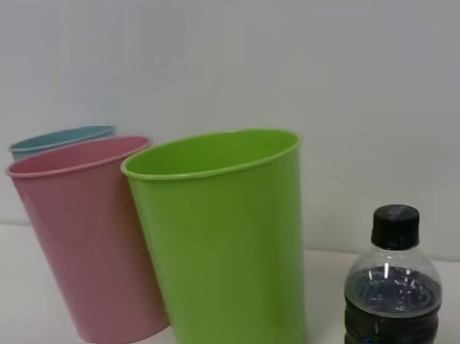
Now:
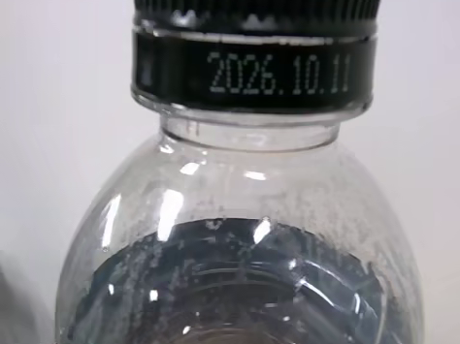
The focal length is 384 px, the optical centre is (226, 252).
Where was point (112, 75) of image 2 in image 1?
out of view
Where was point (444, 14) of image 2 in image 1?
out of view
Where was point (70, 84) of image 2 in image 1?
out of view
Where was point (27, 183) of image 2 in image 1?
out of view
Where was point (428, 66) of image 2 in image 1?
out of view
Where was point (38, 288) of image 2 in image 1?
out of view
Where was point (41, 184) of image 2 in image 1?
out of view
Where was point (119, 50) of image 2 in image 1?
out of view
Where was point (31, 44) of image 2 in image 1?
out of view
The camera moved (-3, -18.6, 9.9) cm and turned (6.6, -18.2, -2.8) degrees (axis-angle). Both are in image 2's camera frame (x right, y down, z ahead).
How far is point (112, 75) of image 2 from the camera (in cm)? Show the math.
Same point in image 1: out of view, so can't triangulate
Depth by eye ≈ 67.9 cm
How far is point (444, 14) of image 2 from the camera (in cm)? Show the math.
Same point in image 1: out of view, so can't triangulate
Depth by eye ≈ 33.5 cm
